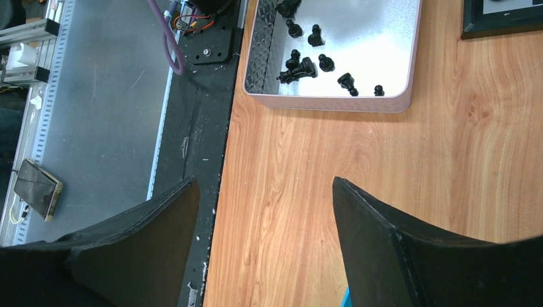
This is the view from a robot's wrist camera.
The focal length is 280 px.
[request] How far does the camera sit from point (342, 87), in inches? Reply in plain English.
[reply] Measured from the camera, point (342, 87) is 12.5 inches away.
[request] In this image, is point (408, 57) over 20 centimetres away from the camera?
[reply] Yes.
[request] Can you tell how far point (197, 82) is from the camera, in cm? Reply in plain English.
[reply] Along the camera's viewing axis, point (197, 82) is 41.6 centimetres out.
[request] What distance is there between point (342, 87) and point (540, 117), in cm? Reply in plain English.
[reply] As the crow flies, point (342, 87) to point (540, 117) is 17.1 centimetres.
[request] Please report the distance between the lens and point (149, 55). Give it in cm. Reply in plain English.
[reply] From the viewpoint of this photo, point (149, 55) is 47.4 centimetres away.
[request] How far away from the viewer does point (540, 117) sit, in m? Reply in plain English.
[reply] From the viewpoint of this photo, point (540, 117) is 0.242 metres away.
